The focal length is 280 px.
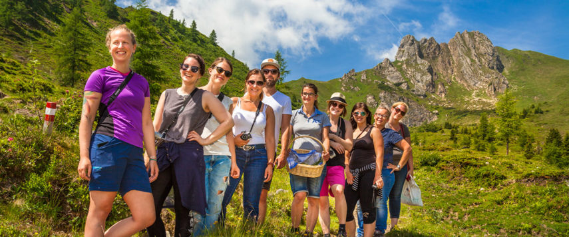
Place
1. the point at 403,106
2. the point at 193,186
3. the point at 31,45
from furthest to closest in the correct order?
the point at 31,45
the point at 403,106
the point at 193,186

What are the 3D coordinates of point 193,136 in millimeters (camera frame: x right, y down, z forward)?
(-973, 188, 3012)

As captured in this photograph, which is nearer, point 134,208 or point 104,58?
point 134,208

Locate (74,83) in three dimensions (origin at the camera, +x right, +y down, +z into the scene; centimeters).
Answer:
(-3565, -594, 4797)

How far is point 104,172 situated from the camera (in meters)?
2.15

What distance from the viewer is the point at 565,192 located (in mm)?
10953

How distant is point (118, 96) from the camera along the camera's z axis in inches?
91.0

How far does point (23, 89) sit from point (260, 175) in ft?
41.2

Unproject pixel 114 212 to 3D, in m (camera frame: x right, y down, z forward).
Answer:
(-2.64, 1.46, 4.38)

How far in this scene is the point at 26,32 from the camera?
77.8m

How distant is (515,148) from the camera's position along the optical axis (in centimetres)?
5503

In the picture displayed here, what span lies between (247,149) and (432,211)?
9789 mm

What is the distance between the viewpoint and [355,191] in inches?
190

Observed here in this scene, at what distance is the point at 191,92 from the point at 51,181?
2929mm

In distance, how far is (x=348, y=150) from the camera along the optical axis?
4.77 m

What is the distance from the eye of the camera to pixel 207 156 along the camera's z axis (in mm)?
3264

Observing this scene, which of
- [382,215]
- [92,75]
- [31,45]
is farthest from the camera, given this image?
[31,45]

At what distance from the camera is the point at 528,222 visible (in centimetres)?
929

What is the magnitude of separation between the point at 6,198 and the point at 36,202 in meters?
0.37

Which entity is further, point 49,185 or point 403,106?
point 403,106

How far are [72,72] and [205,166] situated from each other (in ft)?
191

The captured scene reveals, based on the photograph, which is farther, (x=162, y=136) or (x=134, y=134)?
(x=162, y=136)

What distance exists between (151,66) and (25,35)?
82048mm
